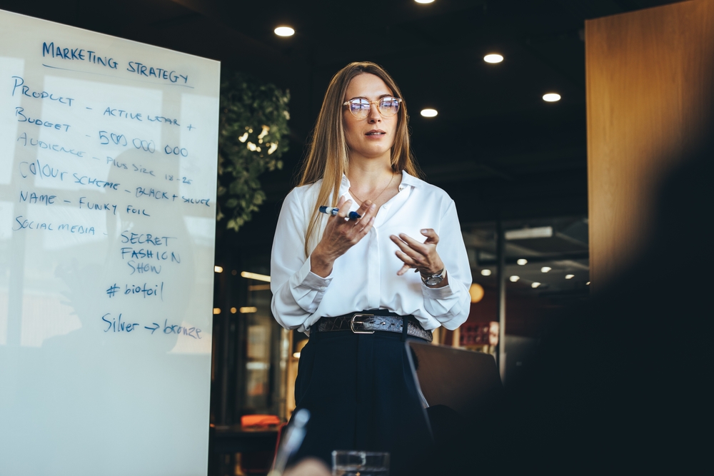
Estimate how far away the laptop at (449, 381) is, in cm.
94.4
